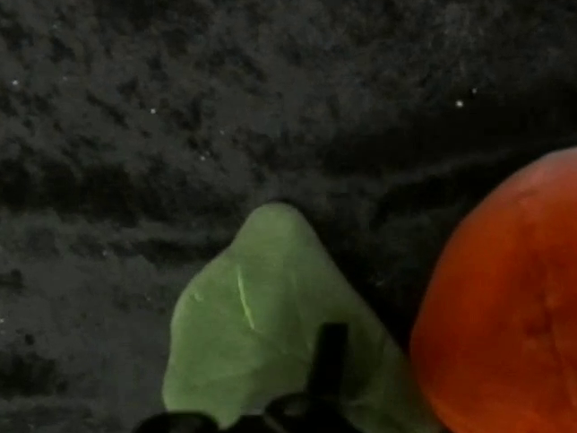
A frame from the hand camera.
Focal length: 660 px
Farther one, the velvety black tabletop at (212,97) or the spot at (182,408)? The farther one is the velvety black tabletop at (212,97).
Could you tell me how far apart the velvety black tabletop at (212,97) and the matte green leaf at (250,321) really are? About 0.063 m.
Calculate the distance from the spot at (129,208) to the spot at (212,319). It's about 0.051 m.
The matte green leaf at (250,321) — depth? 0.162 m, roughly.
